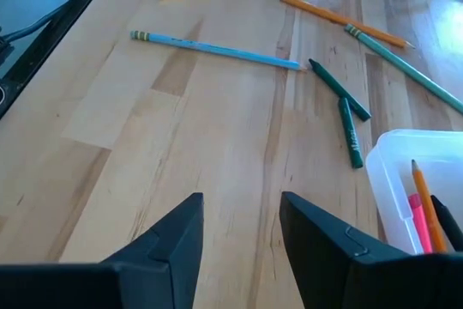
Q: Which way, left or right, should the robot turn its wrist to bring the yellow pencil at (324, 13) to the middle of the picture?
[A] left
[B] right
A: [B]
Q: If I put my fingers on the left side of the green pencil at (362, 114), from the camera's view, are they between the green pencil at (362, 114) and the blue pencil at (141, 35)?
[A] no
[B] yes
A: [B]
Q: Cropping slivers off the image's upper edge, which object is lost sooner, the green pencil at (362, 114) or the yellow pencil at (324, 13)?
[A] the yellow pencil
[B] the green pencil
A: [A]
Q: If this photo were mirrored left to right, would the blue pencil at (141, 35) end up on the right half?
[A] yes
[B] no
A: [A]
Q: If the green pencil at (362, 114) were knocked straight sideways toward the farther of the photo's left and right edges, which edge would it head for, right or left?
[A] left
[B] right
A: [A]
